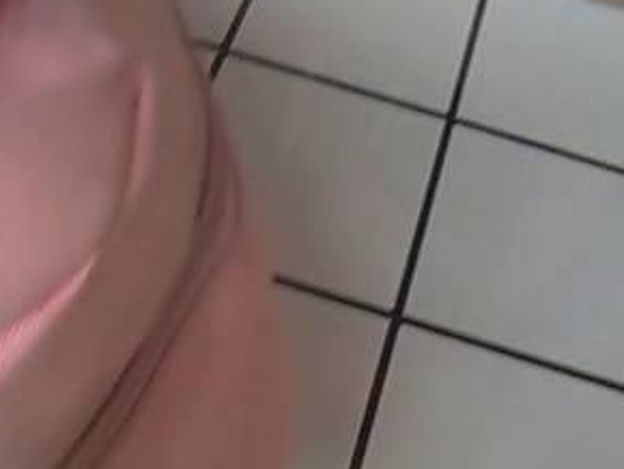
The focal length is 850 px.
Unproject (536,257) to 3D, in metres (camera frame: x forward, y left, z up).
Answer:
(0.333, -0.086, -0.009)

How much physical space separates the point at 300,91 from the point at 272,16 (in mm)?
44

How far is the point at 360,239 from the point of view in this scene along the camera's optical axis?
326 millimetres

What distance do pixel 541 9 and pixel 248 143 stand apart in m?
0.162

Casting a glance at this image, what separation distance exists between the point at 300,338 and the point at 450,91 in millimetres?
139

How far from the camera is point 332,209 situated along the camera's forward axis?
1.091 ft

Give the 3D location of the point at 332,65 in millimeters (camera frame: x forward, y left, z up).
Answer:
(375, -8, 71)

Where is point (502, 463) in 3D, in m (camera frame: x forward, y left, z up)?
(0.282, -0.064, -0.077)

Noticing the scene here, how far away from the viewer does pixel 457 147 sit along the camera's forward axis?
359 mm

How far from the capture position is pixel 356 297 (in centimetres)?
31.1

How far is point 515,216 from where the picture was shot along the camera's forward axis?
1.124 ft

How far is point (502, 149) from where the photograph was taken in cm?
36.1

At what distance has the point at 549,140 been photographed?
0.368m

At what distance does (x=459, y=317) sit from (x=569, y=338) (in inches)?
1.63

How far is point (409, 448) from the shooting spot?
281 mm

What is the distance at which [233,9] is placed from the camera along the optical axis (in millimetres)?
386

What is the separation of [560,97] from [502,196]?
0.212ft
